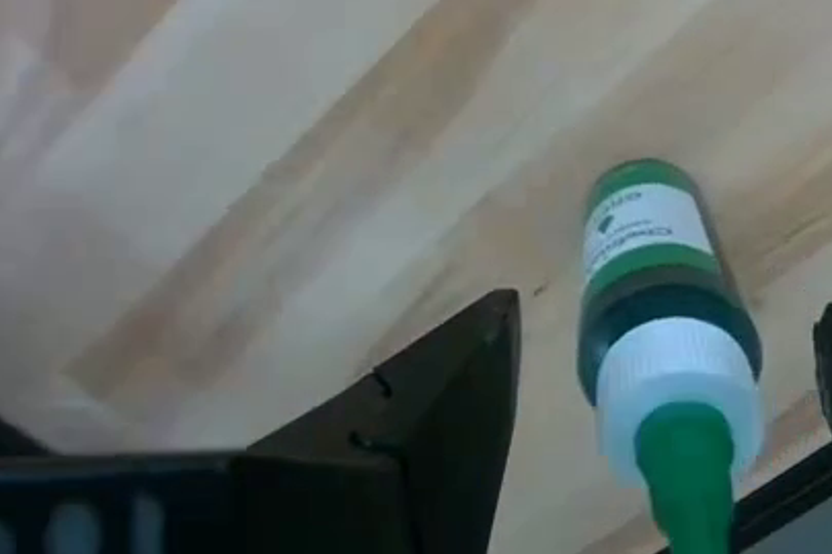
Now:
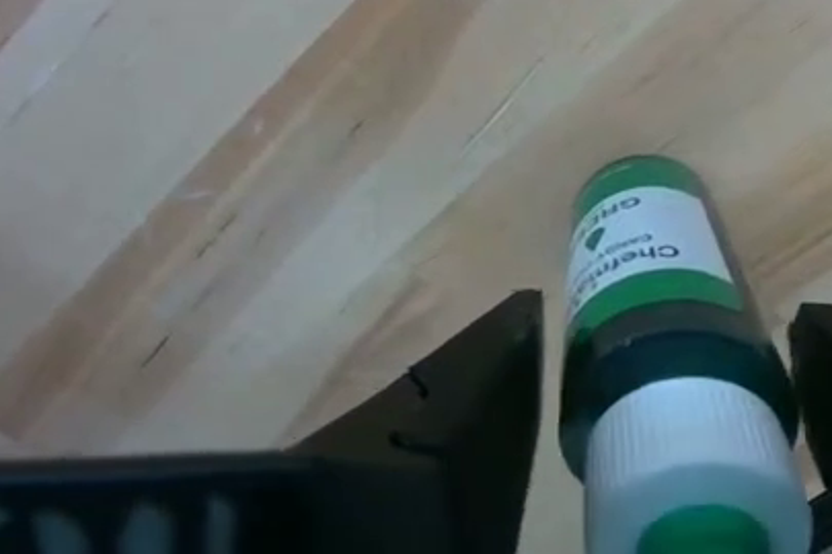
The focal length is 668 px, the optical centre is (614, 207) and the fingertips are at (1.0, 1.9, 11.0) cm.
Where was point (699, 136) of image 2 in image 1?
[694, 142]
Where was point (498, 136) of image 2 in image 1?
[522, 144]
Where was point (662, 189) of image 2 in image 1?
[660, 186]
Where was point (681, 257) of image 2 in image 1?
[673, 235]
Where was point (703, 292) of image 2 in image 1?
[691, 260]
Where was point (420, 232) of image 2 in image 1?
[456, 222]
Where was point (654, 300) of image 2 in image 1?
[650, 265]
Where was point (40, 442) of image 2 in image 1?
[121, 403]
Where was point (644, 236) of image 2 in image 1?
[644, 221]
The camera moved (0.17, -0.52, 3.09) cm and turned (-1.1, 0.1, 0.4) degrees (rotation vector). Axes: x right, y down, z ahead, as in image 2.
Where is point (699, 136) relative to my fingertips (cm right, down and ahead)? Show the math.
Match in image 1: (694, 142)
Lens distortion: small
Without the rotation = (694, 142) rotated by (1.1, -0.1, -0.4) degrees = (692, 128)
Shift in y = 128 - 136 = -8 px, too small to triangulate
Depth by eye ≈ 16.2 cm
Right of the camera = (x - centre x) · depth / focal length = (699 - 614) · 16.2 / 668 = 2.1 cm
Down from the camera = (y - centre y) · depth / focal length = (136 - 207) · 16.2 / 668 = -1.7 cm
Offset = (right, down, depth) - fingertips = (2.1, -1.7, 16.2) - (1.0, 1.9, 11.0) = (1.1, -3.6, 5.2) cm
Between the fingers? no
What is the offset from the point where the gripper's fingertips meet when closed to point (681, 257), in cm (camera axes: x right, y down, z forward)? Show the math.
Match in image 1: (673, 235)
Lens distortion: small
Without the rotation = (673, 235) rotated by (1.1, -0.1, -0.4) degrees = (672, 222)
Shift in y = 222 - 257 = -35 px
Pixels from centre = 222 - 207 = 15 px
Depth = (focal length · move down - pixels from centre · move ahead) / shift = (668 · (-0.52) - 15 · 3.09) / (-35) = (-347.36 - 46.35) / (-35) = -393.71 / (-35) = 11.2 cm
Right of the camera = (x - centre x) · depth / focal length = (681 - 614) · 11.2 / 668 = 1.1 cm
Down from the camera = (y - centre y) · depth / focal length = (257 - 207) · 11.2 / 668 = 0.8 cm
Offset = (right, down, depth) - fingertips = (1.1, 0.8, 11.2) - (1.0, 1.9, 11.0) = (0.1, -1.1, 0.2) cm
Between the fingers? maybe
